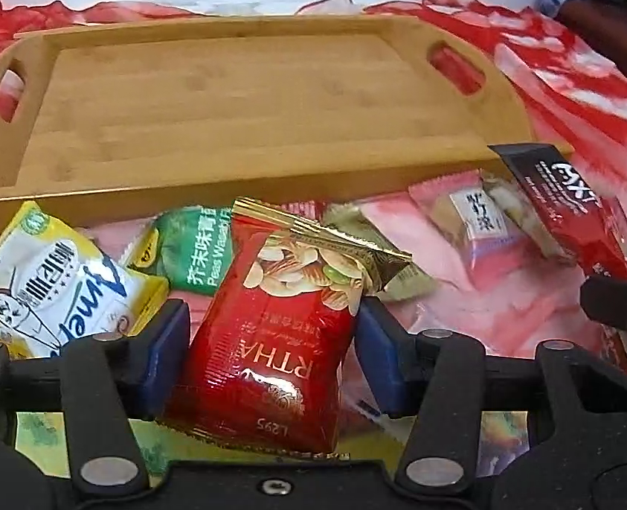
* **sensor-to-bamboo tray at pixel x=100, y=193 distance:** 0.259m.
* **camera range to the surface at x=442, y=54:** 0.443m.
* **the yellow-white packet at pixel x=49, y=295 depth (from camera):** 0.212m.
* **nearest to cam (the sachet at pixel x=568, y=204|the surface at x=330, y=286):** The surface at x=330, y=286.
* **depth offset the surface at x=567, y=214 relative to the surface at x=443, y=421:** 0.150m.
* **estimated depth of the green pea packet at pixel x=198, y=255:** 0.250m.
